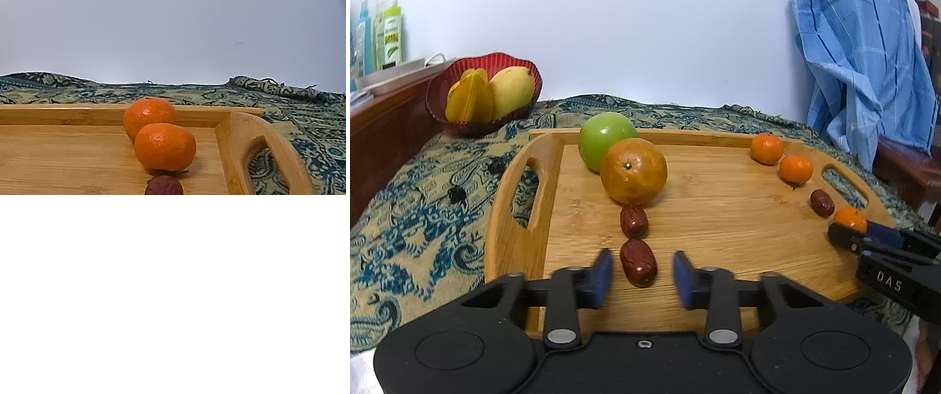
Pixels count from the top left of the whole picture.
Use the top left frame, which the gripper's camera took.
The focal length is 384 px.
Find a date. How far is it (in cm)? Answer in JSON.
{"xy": [163, 192], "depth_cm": 19.9}
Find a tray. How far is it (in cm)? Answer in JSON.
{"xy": [40, 189], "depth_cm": 23.5}
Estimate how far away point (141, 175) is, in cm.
25.3
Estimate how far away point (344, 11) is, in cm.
64.0
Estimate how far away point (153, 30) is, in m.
0.67
